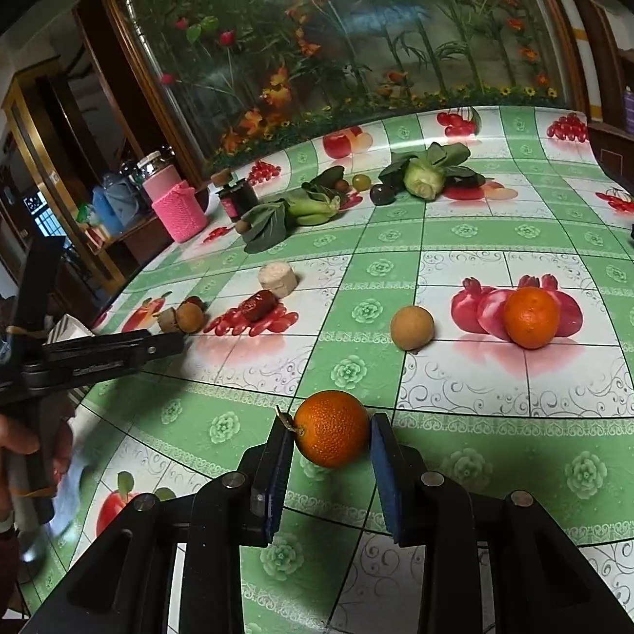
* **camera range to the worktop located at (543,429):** 4 in
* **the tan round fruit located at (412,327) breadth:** 1 in
